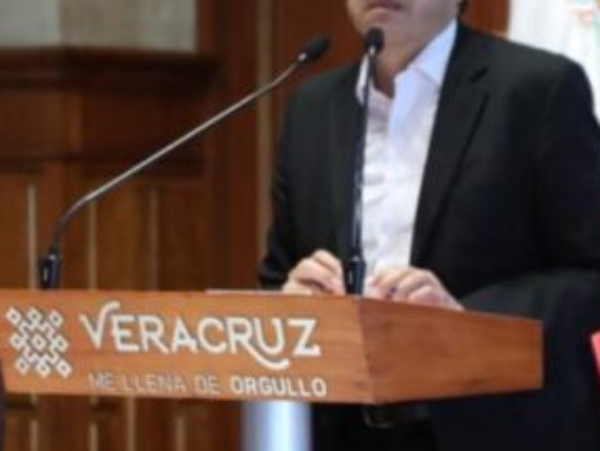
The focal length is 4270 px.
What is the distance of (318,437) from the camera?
17.5 ft

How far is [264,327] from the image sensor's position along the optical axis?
460 centimetres

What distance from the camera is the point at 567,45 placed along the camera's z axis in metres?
8.20

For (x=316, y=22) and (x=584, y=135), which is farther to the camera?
(x=316, y=22)

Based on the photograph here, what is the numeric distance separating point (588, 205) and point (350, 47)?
4488 mm

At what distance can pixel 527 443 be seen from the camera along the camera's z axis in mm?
5308

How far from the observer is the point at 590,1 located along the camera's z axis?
8183 mm

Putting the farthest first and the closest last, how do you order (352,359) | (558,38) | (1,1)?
(1,1), (558,38), (352,359)

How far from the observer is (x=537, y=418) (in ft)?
17.5

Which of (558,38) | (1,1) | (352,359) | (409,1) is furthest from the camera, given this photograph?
(1,1)

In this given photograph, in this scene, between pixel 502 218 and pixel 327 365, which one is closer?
pixel 327 365

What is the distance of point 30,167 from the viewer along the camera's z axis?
971 centimetres

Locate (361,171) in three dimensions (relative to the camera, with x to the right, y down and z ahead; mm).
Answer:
(75, -66, 5258)

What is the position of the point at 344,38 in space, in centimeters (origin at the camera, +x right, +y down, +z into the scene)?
(10, -43, 987)

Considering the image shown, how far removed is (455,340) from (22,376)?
50 centimetres

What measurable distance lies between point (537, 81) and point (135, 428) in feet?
14.9

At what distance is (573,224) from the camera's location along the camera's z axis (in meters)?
5.40

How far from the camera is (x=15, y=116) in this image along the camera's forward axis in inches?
383

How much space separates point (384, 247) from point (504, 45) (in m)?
0.30

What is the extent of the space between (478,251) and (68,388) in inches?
29.4

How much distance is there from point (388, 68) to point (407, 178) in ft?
0.48

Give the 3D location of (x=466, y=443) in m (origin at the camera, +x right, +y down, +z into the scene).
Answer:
(0.20, 0.26, 5.20)

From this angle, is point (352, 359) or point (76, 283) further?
point (76, 283)
